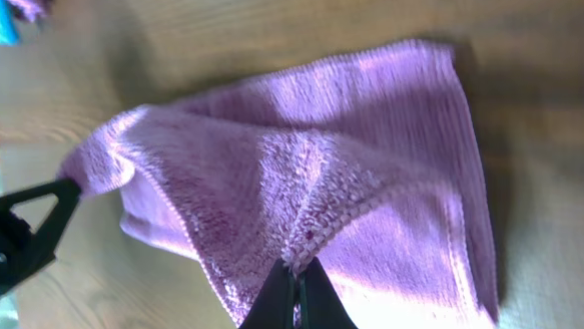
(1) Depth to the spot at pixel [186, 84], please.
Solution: Approximately 25 cm.
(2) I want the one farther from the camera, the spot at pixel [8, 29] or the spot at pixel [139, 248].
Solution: The spot at pixel [8, 29].
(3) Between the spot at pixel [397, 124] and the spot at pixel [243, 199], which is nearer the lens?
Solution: The spot at pixel [397, 124].
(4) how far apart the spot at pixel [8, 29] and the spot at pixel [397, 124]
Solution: Approximately 51 cm.
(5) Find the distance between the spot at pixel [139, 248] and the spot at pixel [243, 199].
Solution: Approximately 22 cm.
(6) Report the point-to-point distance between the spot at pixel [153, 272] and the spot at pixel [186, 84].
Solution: Approximately 19 cm.
